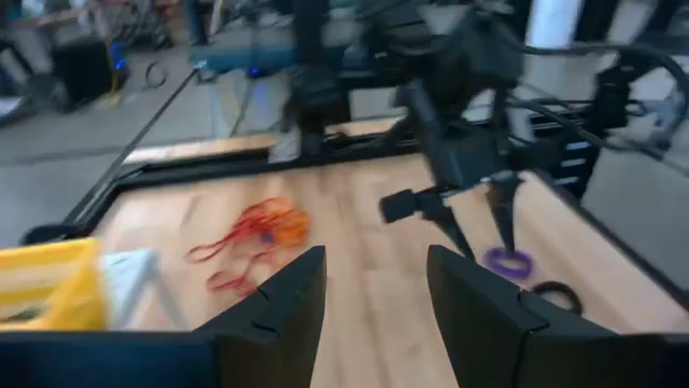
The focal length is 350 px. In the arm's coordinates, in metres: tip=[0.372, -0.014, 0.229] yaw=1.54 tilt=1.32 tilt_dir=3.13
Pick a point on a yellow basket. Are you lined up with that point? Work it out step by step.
Yellow basket: pixel (48, 273)
Going straight down, the gripper lands: below the image
Gap right in the image ≈ -0.199 m
Gap up in the image ≈ 0.068 m
Image right, in the arm's axes = (cos(yaw), sin(yaw)) = (cos(1.54), sin(1.54)) = (0.031, 1.000)
Image up, in the arm's axes = (-sin(yaw), cos(yaw)) = (-1.000, 0.031)
Move = gap right × image right + gap up × image up = -0.199 × (0.031, 1.000) + 0.068 × (-1.000, 0.031) = (-0.074, -0.197) m
Goal = tip + move = (0.372, -0.014) + (-0.074, -0.197) = (0.298, -0.211) m
Distance to move = √((-0.074)² + (-0.197)²) = 0.210 m
Lined up (within 0.02 m)? 0.210 ≥ 0.02, so no
